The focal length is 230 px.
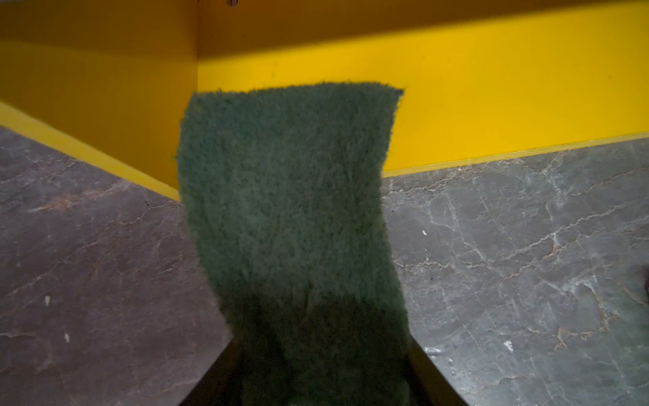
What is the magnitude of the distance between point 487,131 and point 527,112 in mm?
35

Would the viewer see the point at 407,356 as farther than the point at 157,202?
No

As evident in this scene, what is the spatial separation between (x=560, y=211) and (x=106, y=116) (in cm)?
26.9

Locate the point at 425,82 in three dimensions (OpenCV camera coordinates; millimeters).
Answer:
(79, -85, 175)

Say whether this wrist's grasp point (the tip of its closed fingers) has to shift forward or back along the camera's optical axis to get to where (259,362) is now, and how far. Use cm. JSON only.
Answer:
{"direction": "back", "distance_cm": 3.0}

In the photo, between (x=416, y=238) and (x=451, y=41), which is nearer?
(x=416, y=238)

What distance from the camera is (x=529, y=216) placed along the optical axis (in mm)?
162

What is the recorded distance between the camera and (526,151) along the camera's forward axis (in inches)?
6.47

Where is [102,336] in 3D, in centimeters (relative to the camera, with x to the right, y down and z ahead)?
(-14.5, 8.3, 15.1)

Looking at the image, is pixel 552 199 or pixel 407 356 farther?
pixel 552 199

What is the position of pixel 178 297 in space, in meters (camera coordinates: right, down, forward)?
(-0.098, 0.061, 0.155)

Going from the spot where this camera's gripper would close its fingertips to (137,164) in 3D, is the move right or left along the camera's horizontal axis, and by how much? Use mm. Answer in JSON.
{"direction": "left", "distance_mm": 85}

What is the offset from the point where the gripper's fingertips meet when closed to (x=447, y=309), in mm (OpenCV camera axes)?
(83, 15, 55)

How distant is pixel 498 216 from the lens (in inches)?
6.41

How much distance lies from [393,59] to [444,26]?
5.2 cm

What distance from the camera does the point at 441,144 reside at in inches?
6.49

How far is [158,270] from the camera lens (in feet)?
0.52

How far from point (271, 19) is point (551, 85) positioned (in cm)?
22.4

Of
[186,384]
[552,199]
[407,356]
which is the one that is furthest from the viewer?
[552,199]

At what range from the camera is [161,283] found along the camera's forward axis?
158 millimetres

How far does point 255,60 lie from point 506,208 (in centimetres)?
21.5

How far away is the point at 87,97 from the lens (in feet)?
0.28

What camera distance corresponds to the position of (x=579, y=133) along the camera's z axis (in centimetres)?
16.4

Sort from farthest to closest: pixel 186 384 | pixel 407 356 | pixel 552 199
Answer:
pixel 552 199, pixel 186 384, pixel 407 356

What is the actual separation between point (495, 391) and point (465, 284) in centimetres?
5.8

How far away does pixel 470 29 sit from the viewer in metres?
0.18

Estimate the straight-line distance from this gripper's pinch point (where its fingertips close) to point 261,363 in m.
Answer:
0.04
